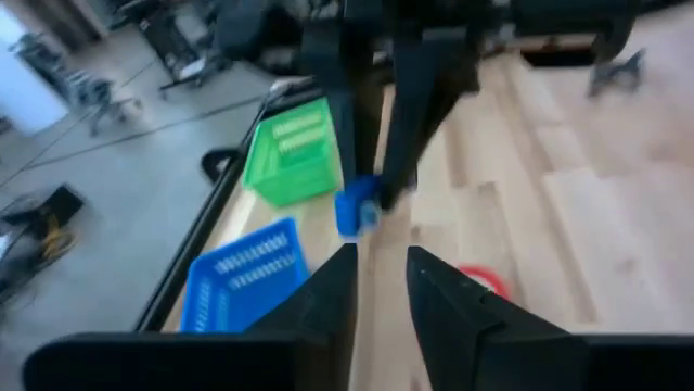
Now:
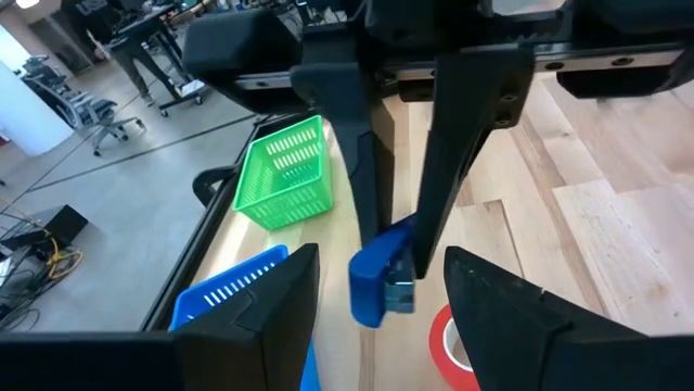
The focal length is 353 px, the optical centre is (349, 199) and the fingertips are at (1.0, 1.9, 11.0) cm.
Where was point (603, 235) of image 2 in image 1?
[585, 216]
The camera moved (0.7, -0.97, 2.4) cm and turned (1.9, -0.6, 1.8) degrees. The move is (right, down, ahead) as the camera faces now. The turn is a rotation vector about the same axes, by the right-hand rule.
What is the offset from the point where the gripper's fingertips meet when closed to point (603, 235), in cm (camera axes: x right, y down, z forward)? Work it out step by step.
Match in image 1: (585, 216)
Lens distortion: small
Without the rotation = (585, 216) rotated by (-1.9, 0.6, -1.8) degrees = (591, 220)
Disparity in y = 220 - 235 = -15 px
Pixels from centre = 220 - 199 = 21 px
Depth = (focal length × move down - pixels from centre × move ahead) / disparity = (353 × (-0.97) - 21 × 2.4) / (-15) = (-342.41 - 50.4) / (-15) = -392.81 / (-15) = 26.2 cm
Right of the camera ≈ 19.1 cm
Down from the camera ≈ 2.7 cm
From the fingertips = (right, down, depth) - fingertips = (19.1, 2.7, 26.2) - (1.0, 1.9, 11.0) = (18.1, 0.8, 15.2) cm
Between the fingers? no
